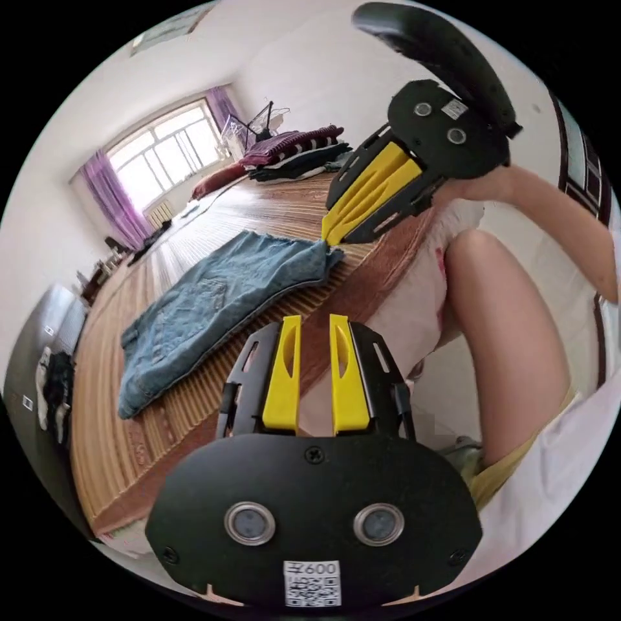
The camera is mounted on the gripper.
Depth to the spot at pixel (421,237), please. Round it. around 15in
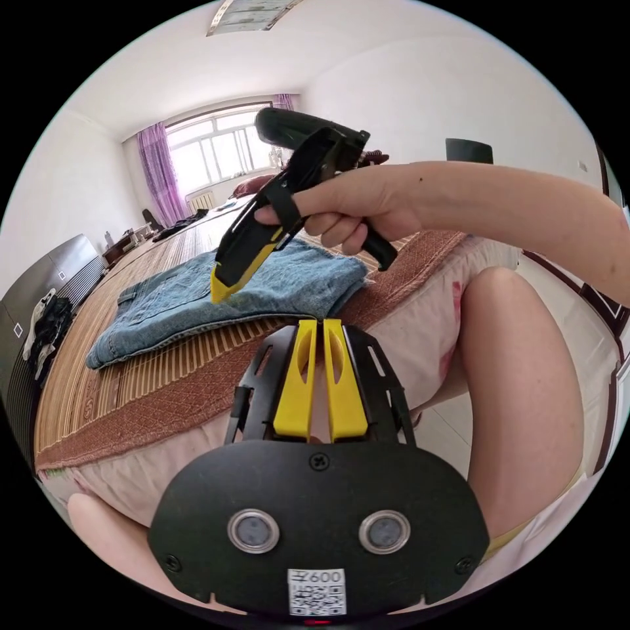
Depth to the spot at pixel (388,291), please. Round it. around 12in
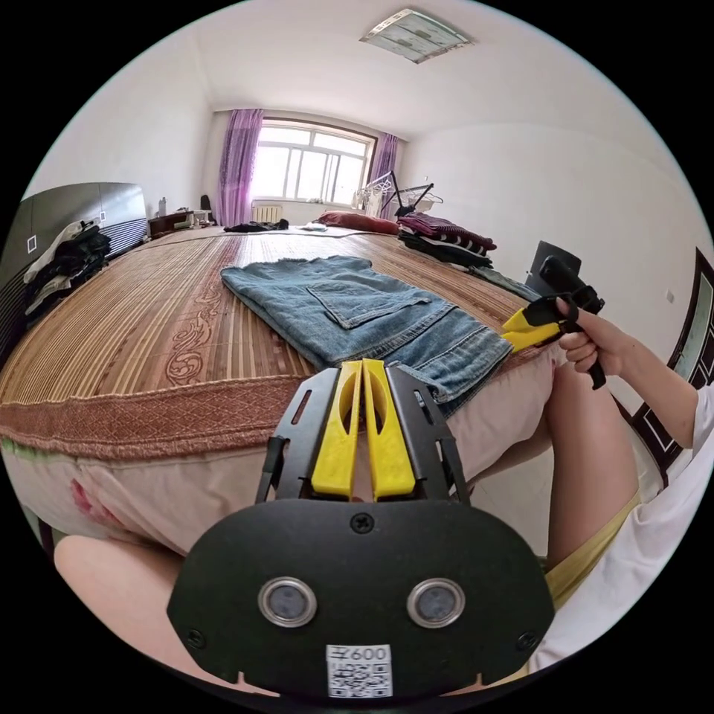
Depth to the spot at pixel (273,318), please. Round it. around 14in
